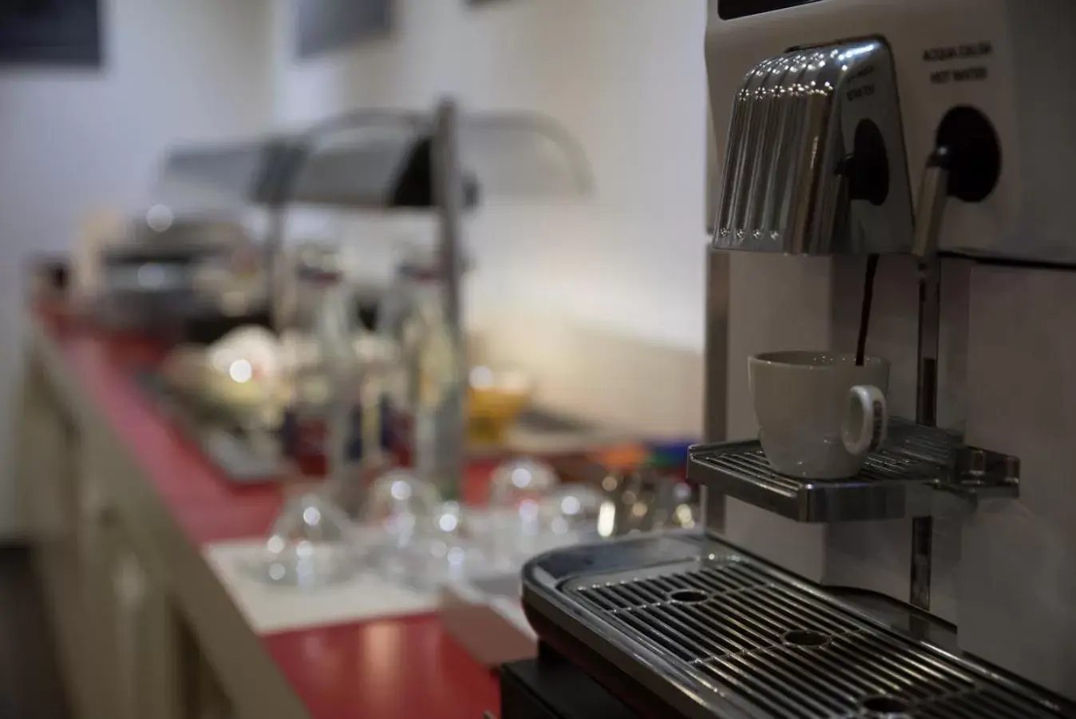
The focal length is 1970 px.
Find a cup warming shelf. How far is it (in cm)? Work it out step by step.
Position in the image: (875, 482)
Edges: (691, 479), (1017, 473)
Span in the image = √((1017 − 691)² + (479 − 473)²) = 326 px
Real span ≈ 19.2 cm
Distance = focal length × real span / span in the image = 1970 × 19.2 / 326 = 116.0 cm
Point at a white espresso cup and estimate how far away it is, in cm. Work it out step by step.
Position in the image: (819, 410)
Edges: (751, 393), (886, 428)
Span in the image = √((886 − 751)² + (428 − 393)²) = 139 px
Real span ≈ 8.2 cm
Distance = focal length × real span / span in the image = 1970 × 8.2 / 139 = 116.2 cm
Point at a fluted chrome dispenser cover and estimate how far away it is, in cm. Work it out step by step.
Position in the image: (816, 156)
Edges: (791, 253), (847, 42)
Span in the image = √((847 − 791)² + (253 − 42)²) = 218 px
Real span ≈ 12.6 cm
Distance = focal length × real span / span in the image = 1970 × 12.6 / 218 = 113.9 cm
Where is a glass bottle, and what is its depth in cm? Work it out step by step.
Position in the image: (426, 377)
Edges: (409, 263), (445, 498)
Span in the image = √((445 − 409)² + (498 − 263)²) = 238 px
Real span ≈ 25.5 cm
Distance = focal length × real span / span in the image = 1970 × 25.5 / 238 = 211.1 cm
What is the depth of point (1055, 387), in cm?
109.8
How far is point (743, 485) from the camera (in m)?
1.166
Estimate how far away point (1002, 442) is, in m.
1.139
